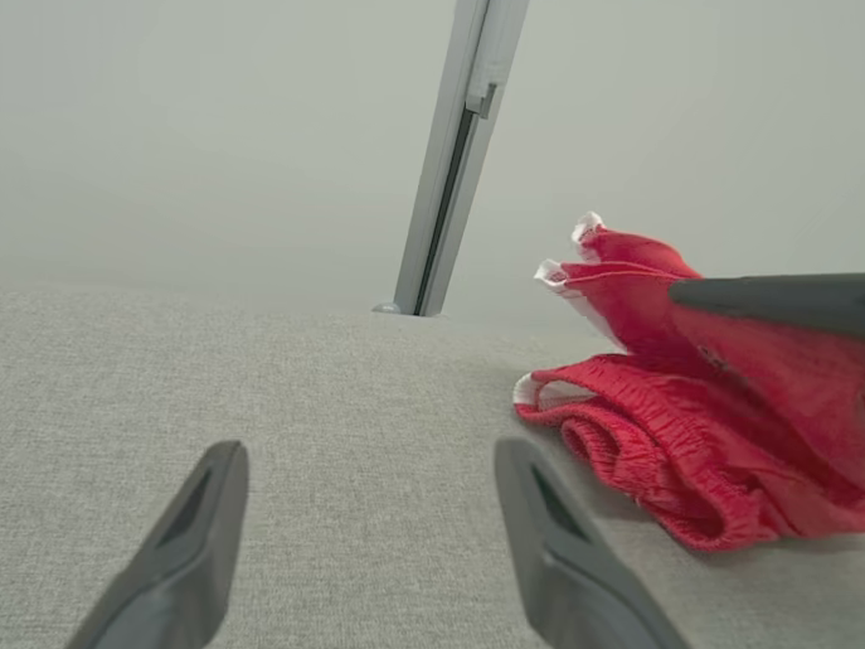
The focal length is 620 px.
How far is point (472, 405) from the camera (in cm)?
34.0
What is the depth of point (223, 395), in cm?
30.5
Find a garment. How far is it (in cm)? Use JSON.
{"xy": [734, 422], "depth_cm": 26.7}
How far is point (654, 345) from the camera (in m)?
0.290
